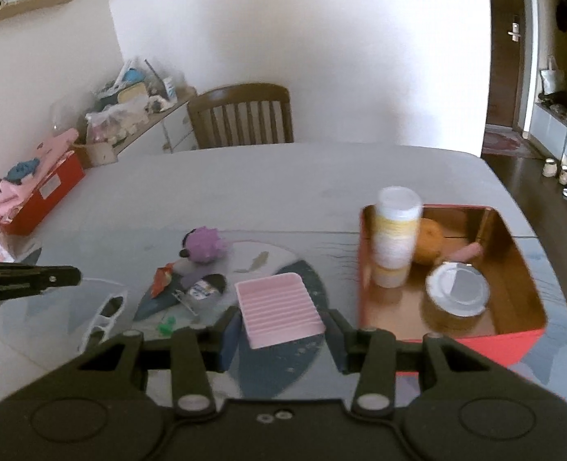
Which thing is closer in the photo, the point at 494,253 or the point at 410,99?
the point at 494,253

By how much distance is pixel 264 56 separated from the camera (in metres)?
1.095

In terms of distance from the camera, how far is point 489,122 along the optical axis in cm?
233.4

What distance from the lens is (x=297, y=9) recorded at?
943 millimetres

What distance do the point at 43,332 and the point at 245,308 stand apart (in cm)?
41.2

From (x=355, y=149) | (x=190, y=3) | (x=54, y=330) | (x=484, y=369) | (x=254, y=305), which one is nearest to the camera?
(x=484, y=369)

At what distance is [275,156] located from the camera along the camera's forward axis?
24.43 inches

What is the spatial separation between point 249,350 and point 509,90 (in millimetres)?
3178

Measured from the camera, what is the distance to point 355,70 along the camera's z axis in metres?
1.069

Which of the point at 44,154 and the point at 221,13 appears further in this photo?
the point at 221,13

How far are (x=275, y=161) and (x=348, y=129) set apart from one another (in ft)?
2.489

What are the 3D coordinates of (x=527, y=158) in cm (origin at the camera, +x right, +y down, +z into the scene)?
(204.4, -63.1, 189.9)

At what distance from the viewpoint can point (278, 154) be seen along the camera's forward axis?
2.058ft

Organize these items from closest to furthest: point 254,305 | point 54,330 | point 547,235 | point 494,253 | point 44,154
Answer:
point 254,305 → point 494,253 → point 54,330 → point 44,154 → point 547,235

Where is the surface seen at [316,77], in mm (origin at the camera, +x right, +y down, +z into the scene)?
(131, -618, 1121)

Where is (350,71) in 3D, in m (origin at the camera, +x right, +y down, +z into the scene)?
(0.264, -0.632, 1.075)

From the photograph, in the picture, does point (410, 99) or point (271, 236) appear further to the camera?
point (410, 99)

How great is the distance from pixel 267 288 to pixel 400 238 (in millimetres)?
162

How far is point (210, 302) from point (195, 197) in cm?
26.0

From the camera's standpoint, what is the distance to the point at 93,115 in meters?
0.746

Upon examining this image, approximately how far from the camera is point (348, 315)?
1.019 feet

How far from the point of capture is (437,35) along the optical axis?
886mm

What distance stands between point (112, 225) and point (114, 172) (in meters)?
0.290
